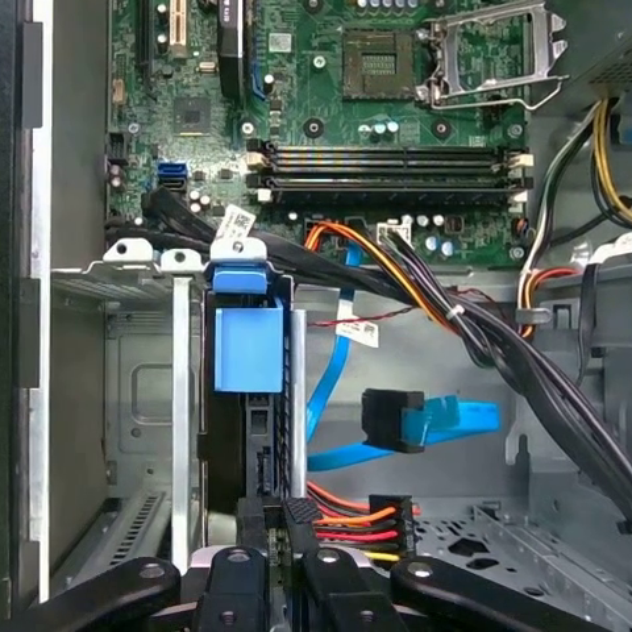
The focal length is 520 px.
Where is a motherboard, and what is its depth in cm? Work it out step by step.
Pixel: (283, 111)
Edges: (109, 134), (526, 134)
Size in pixels = 526 − 109 = 417 px
Physical size ≈ 24.2 cm
Distance = focal length × physical size ÷ size in pixels = 520 × 24.2 ÷ 417 = 30.2 cm
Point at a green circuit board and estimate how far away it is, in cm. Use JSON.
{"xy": [178, 119], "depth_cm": 30.5}
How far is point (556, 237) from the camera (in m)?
0.313
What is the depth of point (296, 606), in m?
0.115
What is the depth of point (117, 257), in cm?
16.2
